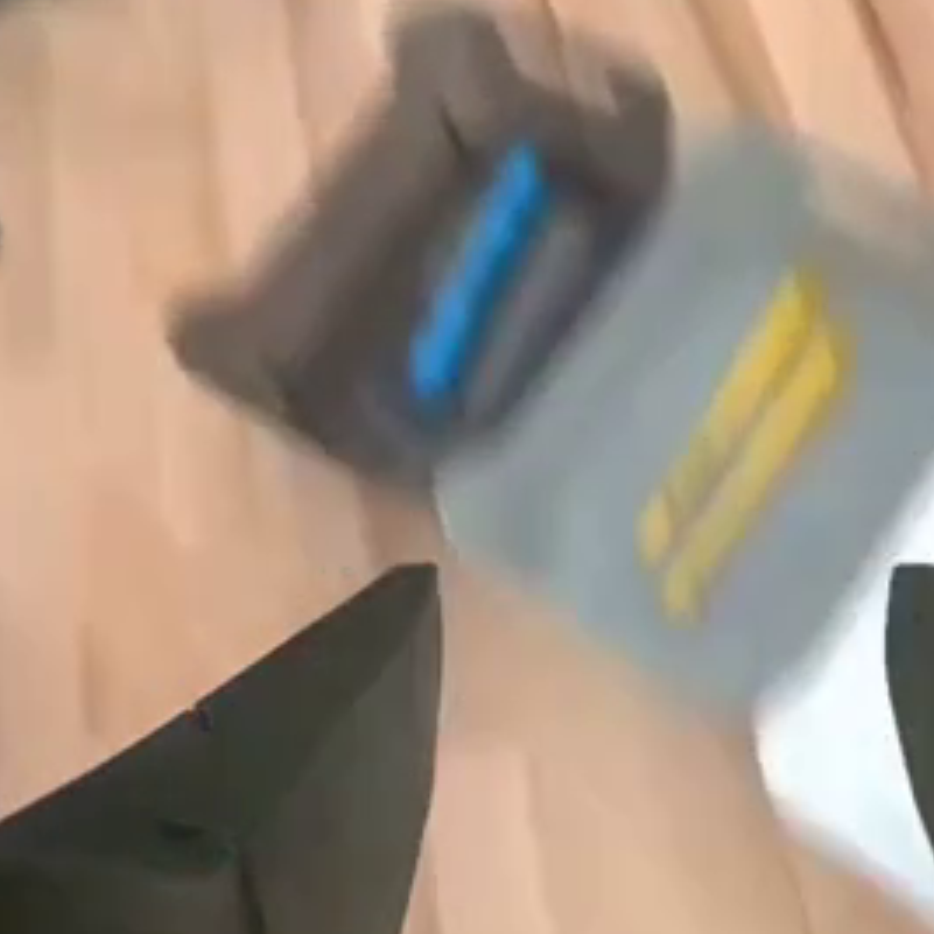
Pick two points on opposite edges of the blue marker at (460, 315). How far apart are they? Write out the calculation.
Real span ≈ 12.7 cm
Edges: (418, 400), (538, 159)
Span in the image = √((538 - 418)² + (400 - 159)²) = 269 px
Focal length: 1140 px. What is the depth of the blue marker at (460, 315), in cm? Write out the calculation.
Distance = focal length × real span / span in the image = 1140 × 12.7 / 269 = 53.8 cm
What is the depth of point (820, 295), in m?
0.480
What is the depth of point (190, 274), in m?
0.561
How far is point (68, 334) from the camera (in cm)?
56.4
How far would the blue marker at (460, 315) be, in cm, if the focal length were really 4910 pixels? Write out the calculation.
Distance = focal length × real span / span in the image = 4910 × 12.7 / 269 = 231.8 cm
